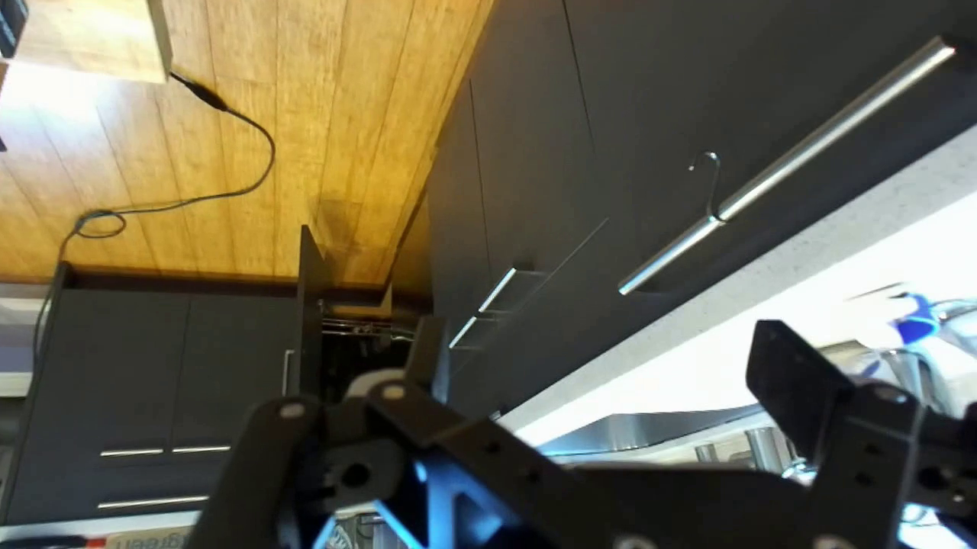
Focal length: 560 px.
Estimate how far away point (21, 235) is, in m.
1.81
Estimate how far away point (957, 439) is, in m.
0.11
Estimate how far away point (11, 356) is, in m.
2.01
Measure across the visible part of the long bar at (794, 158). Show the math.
Actual span: about 34.7 cm
Edges: (618, 291), (947, 44)
Span in pixels = sqrt((947 - 618)^2 + (291 - 44)^2) = 411 px
